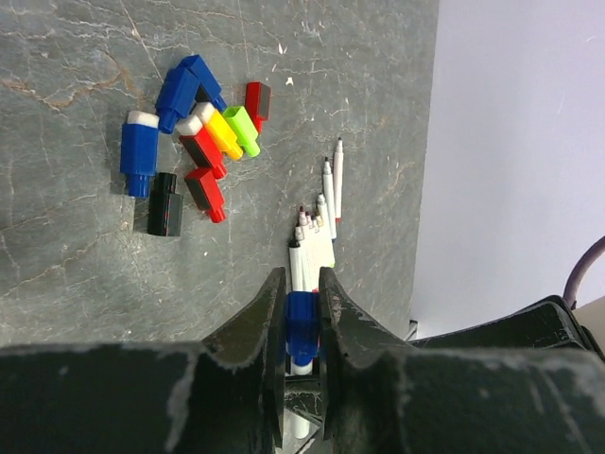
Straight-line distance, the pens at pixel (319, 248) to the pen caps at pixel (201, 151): 6.8 inches.
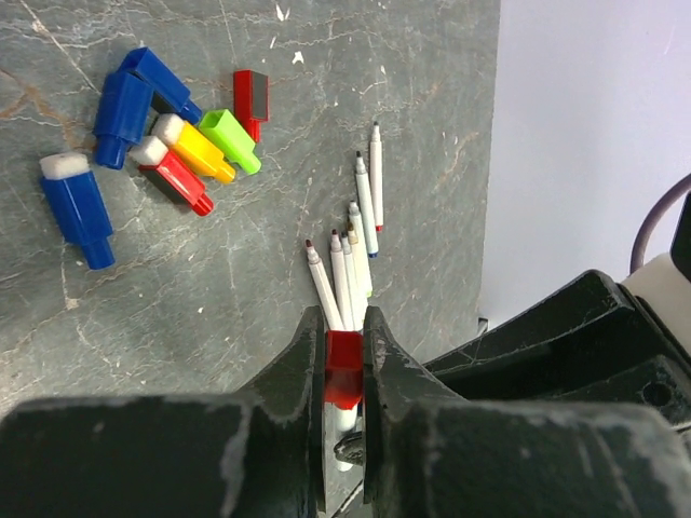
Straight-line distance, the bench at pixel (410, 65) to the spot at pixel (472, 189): 10.5 inches.
